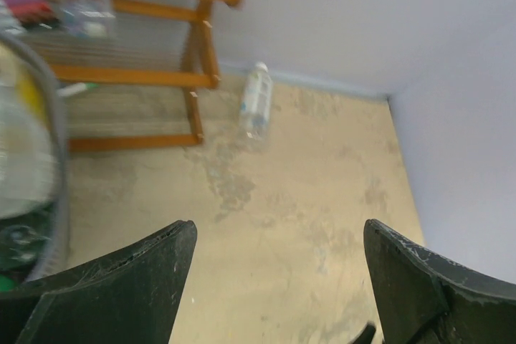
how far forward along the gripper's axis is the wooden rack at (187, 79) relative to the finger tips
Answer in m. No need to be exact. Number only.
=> 0.34
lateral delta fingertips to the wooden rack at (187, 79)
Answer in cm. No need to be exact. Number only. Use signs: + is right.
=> -16
